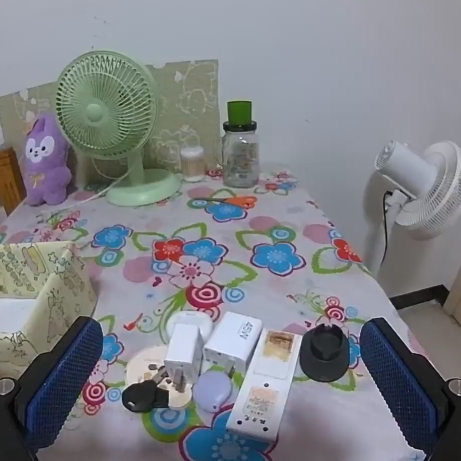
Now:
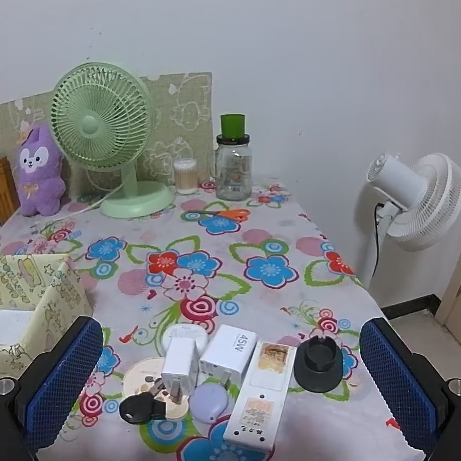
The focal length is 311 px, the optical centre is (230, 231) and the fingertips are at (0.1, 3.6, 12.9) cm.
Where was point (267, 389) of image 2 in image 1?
[271, 378]
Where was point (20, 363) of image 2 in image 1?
[22, 351]
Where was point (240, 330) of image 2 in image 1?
[245, 317]
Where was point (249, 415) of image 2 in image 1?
[252, 404]
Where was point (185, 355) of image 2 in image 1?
[189, 343]
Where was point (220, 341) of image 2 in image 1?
[225, 328]
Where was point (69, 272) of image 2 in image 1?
[72, 260]
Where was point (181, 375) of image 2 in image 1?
[184, 363]
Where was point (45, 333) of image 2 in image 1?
[47, 320]
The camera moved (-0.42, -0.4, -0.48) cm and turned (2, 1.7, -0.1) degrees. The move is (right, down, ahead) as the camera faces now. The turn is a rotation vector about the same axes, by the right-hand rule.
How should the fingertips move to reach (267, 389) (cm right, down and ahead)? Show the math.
Same point in image 1: (271, 378)
Lens distortion: too large to triangulate
Depth by eye ≈ 26.5 cm
Right of the camera ≈ 3.5 cm
Down from the camera ≈ 15.0 cm
Offset = (right, down, depth) - fingertips = (3.5, 15.0, 26.5) - (0.1, 3.6, 12.9) = (3.4, 11.4, 13.6) cm
Between the fingers? no
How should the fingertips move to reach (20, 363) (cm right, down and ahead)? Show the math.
Same point in image 1: (22, 351)
Lens distortion: too large to triangulate
Depth by eye ≈ 20.7 cm
Right of the camera ≈ -18.2 cm
Down from the camera ≈ 11.5 cm
Offset = (right, down, depth) - fingertips = (-18.2, 11.5, 20.7) - (0.1, 3.6, 12.9) = (-18.3, 7.9, 7.8) cm
Between the fingers? no
